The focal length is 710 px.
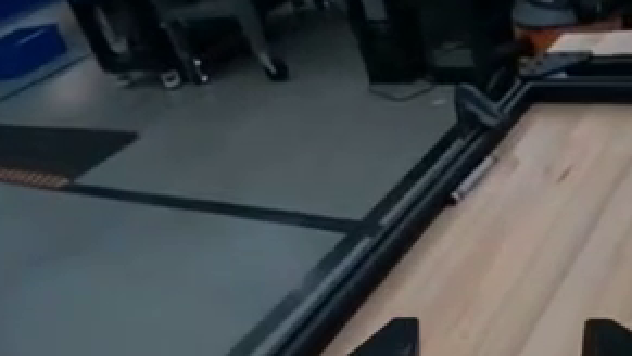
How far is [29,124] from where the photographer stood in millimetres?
4318

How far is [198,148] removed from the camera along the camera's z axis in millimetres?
3249

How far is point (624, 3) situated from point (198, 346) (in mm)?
1606

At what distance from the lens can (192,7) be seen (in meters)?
3.869

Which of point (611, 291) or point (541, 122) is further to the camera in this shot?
point (541, 122)

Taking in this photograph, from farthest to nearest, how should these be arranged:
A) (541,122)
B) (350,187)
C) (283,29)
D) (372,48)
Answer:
(283,29)
(372,48)
(350,187)
(541,122)

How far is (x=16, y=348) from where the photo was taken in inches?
88.78

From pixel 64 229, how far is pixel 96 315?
762 mm

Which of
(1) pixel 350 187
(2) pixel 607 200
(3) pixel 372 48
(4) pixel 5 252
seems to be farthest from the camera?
(3) pixel 372 48

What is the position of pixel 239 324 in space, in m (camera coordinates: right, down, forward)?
(-0.201, 0.405, 1.978)

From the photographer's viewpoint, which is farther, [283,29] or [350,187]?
[283,29]

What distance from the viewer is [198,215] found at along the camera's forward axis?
2.645 meters

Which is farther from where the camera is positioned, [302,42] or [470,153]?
[302,42]

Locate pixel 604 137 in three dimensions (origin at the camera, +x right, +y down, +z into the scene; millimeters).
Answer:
(258, -37, 601)

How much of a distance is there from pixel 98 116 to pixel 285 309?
247.0cm

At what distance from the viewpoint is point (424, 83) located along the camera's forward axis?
3.112 meters

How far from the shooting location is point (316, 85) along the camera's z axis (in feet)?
11.548

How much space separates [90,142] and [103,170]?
440mm

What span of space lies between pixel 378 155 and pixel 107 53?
2.267 m

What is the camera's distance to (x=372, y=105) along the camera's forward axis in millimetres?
3079

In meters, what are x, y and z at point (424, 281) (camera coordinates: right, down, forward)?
(0.080, 0.075, 0.506)

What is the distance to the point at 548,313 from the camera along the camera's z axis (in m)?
0.432

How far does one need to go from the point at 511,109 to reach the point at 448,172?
0.122 meters
